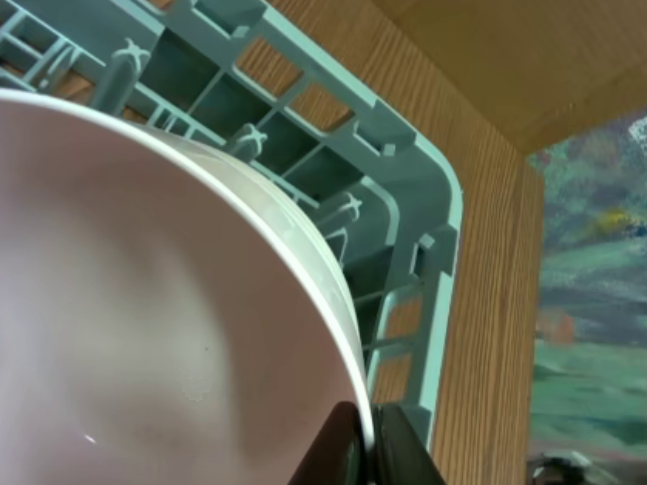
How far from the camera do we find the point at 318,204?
0.309 metres

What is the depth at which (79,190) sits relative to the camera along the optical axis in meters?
0.126

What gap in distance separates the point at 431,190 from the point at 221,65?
125mm

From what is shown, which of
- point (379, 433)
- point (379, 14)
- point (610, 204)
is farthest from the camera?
point (610, 204)

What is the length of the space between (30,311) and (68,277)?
1.4 cm

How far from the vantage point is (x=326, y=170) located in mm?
290

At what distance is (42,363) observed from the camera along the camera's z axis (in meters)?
0.144

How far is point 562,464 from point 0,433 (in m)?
1.508

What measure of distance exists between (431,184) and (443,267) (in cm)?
5.0

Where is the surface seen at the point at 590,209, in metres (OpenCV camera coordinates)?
(0.323, -0.040, 0.578)

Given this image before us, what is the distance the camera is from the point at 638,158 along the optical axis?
501 millimetres

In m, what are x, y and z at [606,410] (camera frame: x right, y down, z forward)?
(0.590, 0.350, 0.991)

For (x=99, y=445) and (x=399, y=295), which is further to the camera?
(x=399, y=295)

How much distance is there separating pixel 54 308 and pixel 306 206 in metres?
0.181

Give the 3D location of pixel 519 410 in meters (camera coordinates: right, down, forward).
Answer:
(0.163, 0.139, 0.401)

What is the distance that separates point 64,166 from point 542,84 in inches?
18.05

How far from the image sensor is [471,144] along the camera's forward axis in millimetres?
485

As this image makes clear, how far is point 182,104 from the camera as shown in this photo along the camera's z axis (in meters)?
0.279

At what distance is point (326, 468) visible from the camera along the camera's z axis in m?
0.066

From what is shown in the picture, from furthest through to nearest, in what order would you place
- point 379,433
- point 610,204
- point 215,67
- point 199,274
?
point 610,204 > point 215,67 > point 199,274 > point 379,433

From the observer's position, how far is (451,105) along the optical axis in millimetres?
484

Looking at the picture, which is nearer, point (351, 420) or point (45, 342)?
point (351, 420)
